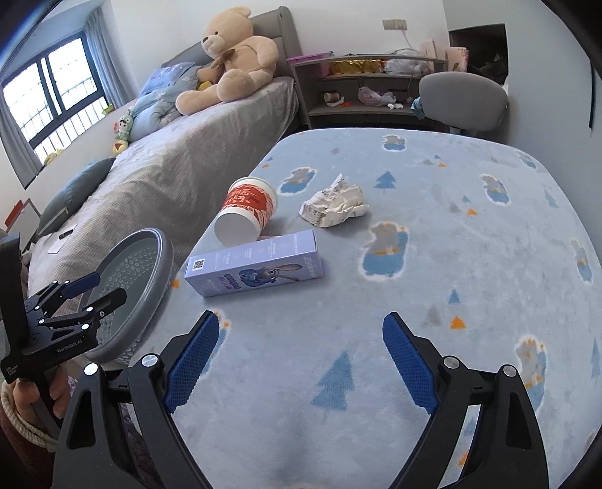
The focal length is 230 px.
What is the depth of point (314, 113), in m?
1.120
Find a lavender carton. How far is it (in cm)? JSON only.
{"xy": [256, 269], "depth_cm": 22.9}
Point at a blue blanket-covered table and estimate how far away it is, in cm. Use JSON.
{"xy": [432, 263], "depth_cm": 22.4}
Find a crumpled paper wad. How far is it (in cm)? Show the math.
Pixel: (334, 203)
Opposite edges: (312, 224), (360, 187)
Span in the image = √((360 − 312)² + (224 − 187)²) = 61 px
Physical span ≈ 7.8 cm
Distance = focal length × physical span ÷ span in the image = 230 × 7.8 ÷ 61 = 29.4 cm
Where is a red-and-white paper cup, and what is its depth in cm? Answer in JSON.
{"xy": [246, 214], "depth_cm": 24.2}
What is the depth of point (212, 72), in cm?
123.2
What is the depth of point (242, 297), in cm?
25.2
